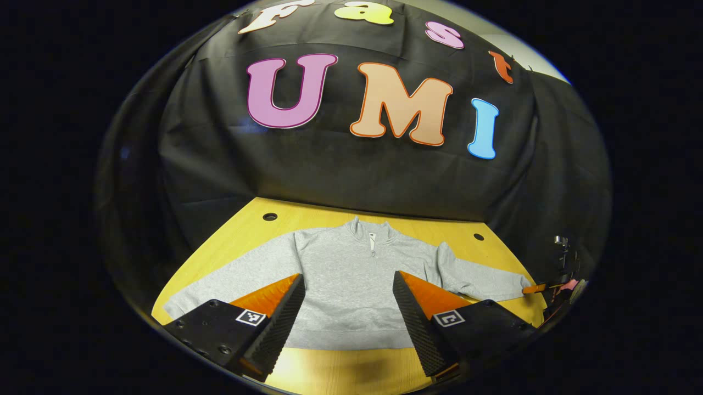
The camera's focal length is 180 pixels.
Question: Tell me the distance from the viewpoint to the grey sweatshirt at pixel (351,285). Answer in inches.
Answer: 13.8 in

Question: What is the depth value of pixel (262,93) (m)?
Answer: 0.410 m

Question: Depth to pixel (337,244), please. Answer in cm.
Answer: 47.5 cm

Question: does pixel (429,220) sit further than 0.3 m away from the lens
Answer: yes

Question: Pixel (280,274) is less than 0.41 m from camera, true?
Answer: yes

